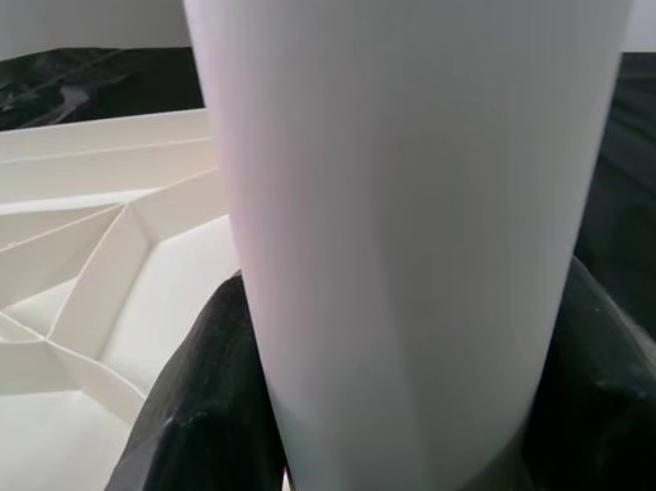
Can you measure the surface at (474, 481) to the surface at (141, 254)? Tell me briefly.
Straight line: 24.0 cm.
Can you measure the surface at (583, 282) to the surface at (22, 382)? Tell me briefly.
Straight line: 22.5 cm.
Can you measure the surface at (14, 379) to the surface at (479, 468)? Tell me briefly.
Straight line: 21.5 cm.
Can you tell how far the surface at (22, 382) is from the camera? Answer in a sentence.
I'd say 21.7 cm.
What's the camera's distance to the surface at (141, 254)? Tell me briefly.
About 27.2 cm.
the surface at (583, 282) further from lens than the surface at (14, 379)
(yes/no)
No.
